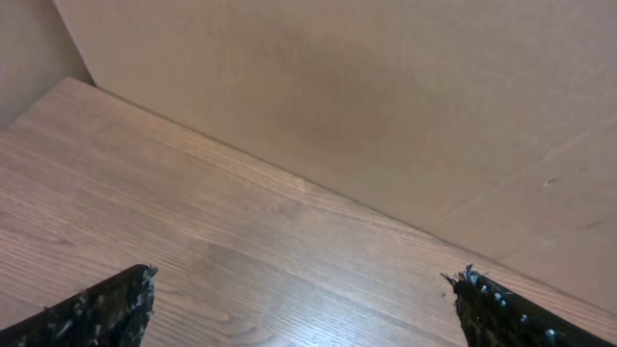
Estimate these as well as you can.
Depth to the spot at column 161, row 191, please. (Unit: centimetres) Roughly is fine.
52 cm
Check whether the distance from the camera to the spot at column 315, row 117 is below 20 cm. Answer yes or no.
no
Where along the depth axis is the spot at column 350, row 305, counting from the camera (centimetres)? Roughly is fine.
49 cm
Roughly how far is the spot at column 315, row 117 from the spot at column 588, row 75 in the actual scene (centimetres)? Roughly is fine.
29 cm
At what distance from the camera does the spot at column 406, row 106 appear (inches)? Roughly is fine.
15 in
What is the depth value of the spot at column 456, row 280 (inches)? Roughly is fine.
21 in
